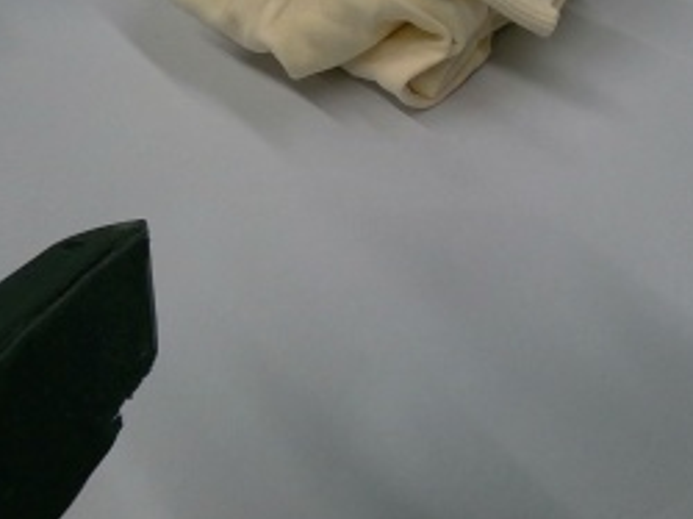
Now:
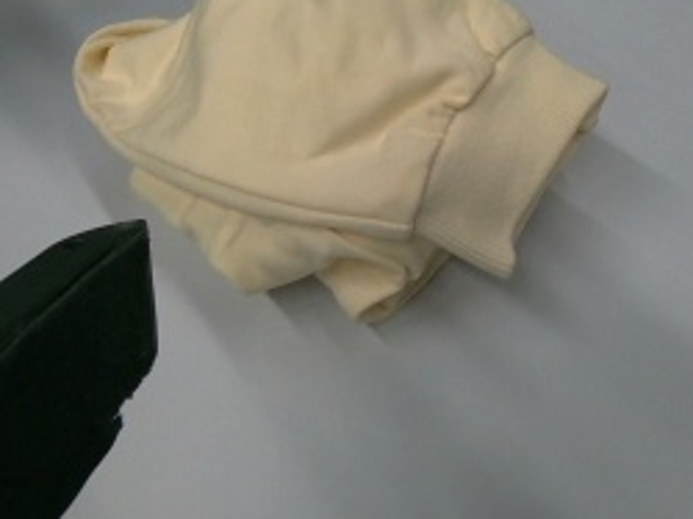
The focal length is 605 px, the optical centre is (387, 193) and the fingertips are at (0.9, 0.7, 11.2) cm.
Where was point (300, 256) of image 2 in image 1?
[347, 23]
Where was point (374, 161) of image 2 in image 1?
out of view
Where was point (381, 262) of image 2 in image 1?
[427, 21]
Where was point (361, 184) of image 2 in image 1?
out of view
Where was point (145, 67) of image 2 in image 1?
out of view
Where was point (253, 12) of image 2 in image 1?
out of view
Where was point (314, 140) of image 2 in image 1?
out of view
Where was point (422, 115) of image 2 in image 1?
out of view
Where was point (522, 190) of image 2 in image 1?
out of view
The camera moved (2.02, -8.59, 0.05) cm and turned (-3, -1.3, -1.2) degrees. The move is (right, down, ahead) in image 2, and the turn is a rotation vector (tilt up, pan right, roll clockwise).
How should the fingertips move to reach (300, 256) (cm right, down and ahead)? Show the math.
Same point in image 1: (347, 23)
Lens distortion: small
Without the rotation = (347, 23) rotated by (3, 1.3, 1.2) degrees = (364, -12)
Disparity in y = -12 − 256 = -268 px
Pixels from centre = -12 − 193 = -205 px
Depth = (focal length × move down − pixels from centre × move ahead) / disparity = (605 × (-8.59) − (-205) × 0.05) / (-268) = (-5196.95 − (-10.25)) / (-268) = -5186.7 / (-268) = 19.4 cm
Right of the camera = (x − centre x) × depth / focal length = (300 − 387) × 19.4 / 605 = -2.8 cm
Down from the camera = (y − centre y) × depth / focal length = (256 − 193) × 19.4 / 605 = 2.0 cm
From the fingertips = (right, down, depth) − fingertips = (-2.8, 2.0, 19.4) − (0.9, 0.7, 11.2) = (-3.7, 1.3, 8.2) cm
Between the fingers? no
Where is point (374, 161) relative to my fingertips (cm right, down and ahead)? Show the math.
Same point in image 1: out of view, so can't triangulate
Estimated depth ≈ 18.5 cm
Right of the camera = (x − centre x) × depth / focal length = (374 − 387) × 18.5 / 605 = -0.4 cm
Down from the camera = (y − centre y) × depth / focal length = (161 − 193) × 18.5 / 605 = -1.0 cm
From the fingertips = (right, down, depth) − fingertips = (-0.4, -1.0, 18.5) − (0.9, 0.7, 11.2) = (-1.3, -1.7, 7.3) cm
Between the fingers? no
